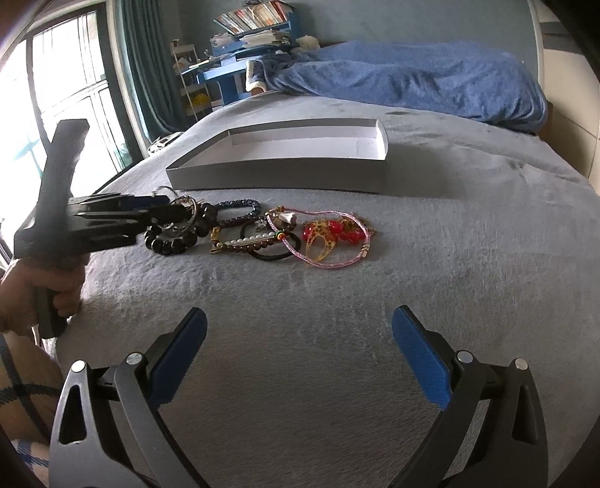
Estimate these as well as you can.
Q: Find the distance between the point at (367, 395) and the point at (440, 145). I need it in millimeters. Roughly is fine.
A: 424 millimetres
Q: Give me the depth of the point at (413, 305). I need it in millimeters. Roughly is fine.
A: 128 millimetres
Q: Can you tell me whether the point at (378, 247) or the point at (201, 242) is closer to the camera?
A: the point at (378, 247)
Q: Estimate depth: the point at (440, 145). I need it in millimeters. Roughly is fine.
A: 337 millimetres
Q: Give an estimate of the distance between the point at (385, 193) and the point at (413, 305). I need it in millimeters. Roughly is fine.
A: 135 millimetres
Q: Are the camera and the point at (367, 395) more than 170 millimetres apart? Yes or no?
A: no
Q: Find the distance between the point at (138, 343) and the camera. I need it in millimeters. Roughly is fine.
A: 126 millimetres
